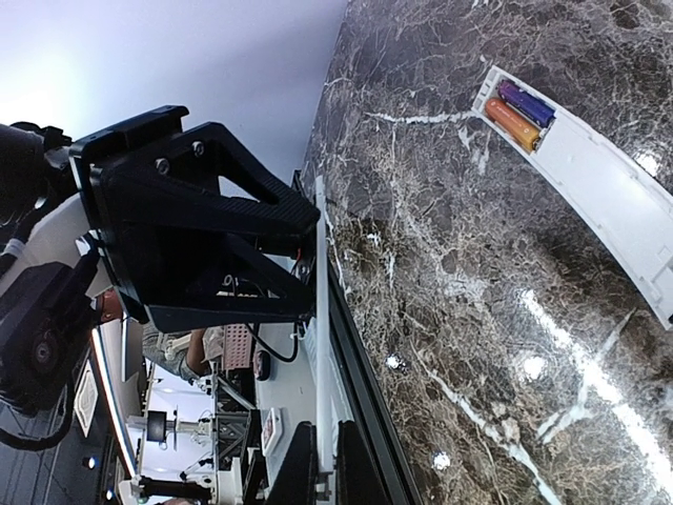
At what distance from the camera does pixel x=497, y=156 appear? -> ~185 millimetres
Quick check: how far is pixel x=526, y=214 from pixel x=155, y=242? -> ~180 millimetres
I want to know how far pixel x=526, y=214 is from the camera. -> ~162 millimetres
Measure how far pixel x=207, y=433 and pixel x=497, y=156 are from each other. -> ~3385 millimetres
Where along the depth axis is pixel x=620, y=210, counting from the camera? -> ~91 millimetres
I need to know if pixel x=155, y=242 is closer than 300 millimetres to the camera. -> yes
